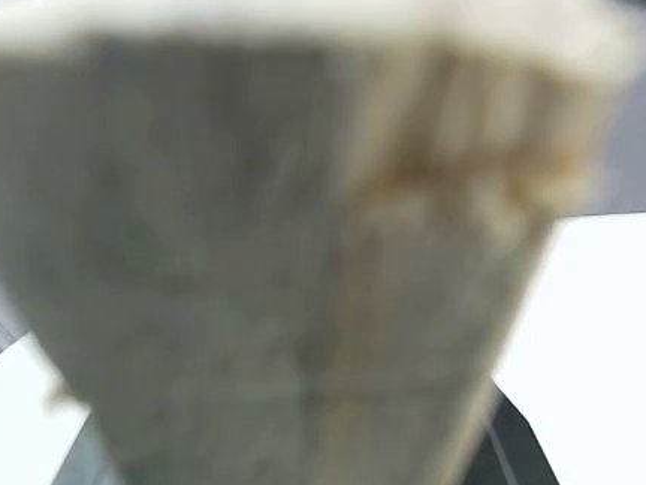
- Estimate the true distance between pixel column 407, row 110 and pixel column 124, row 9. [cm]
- approximately 2.8 centimetres
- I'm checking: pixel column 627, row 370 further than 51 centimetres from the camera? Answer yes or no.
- no
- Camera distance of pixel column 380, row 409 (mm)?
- approximately 53 millimetres
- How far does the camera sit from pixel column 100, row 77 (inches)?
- approximately 1.6 inches
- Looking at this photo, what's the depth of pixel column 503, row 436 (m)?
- approximately 0.068 metres
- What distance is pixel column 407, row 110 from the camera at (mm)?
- approximately 47 millimetres
